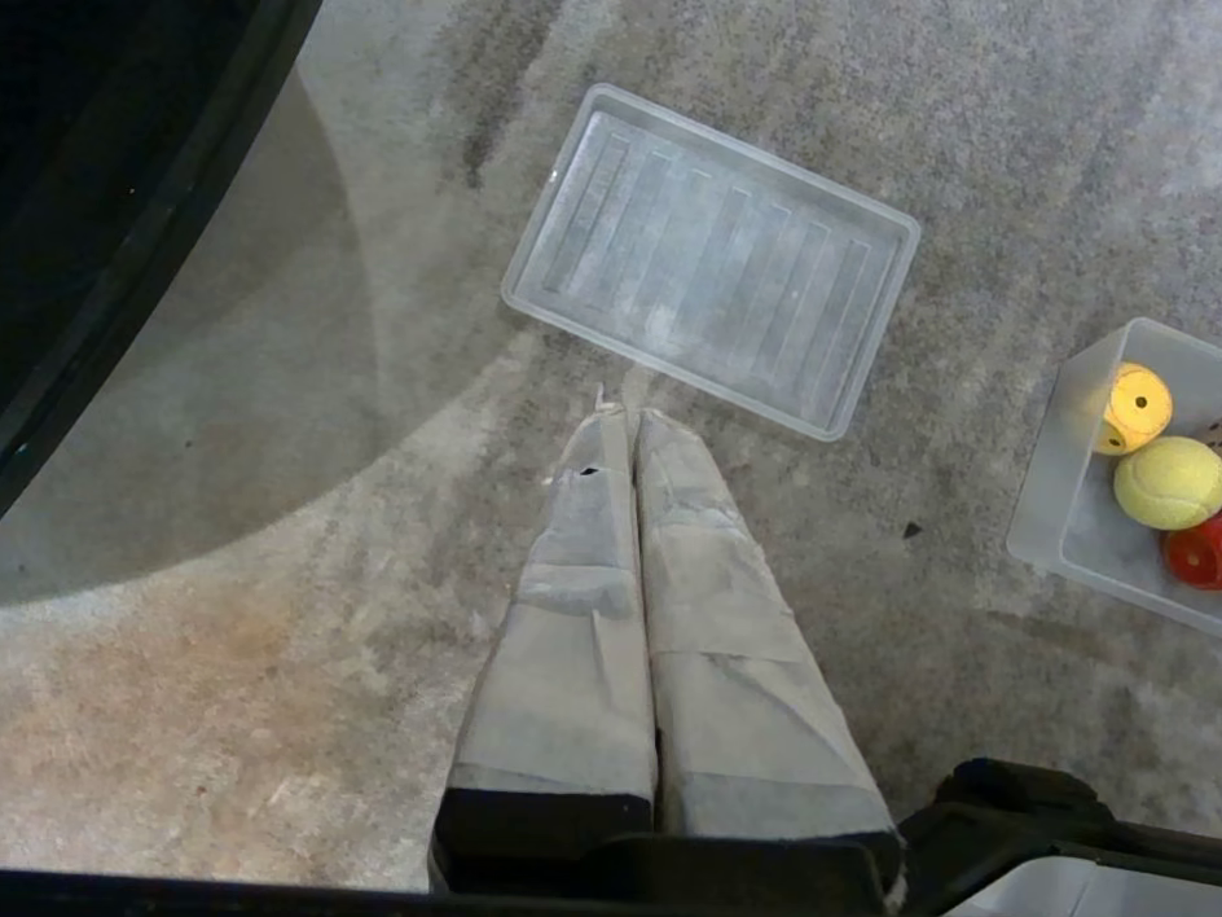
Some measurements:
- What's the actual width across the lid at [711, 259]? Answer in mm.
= 187
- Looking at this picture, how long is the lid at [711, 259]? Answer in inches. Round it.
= 11
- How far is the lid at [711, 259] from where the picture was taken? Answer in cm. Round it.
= 63
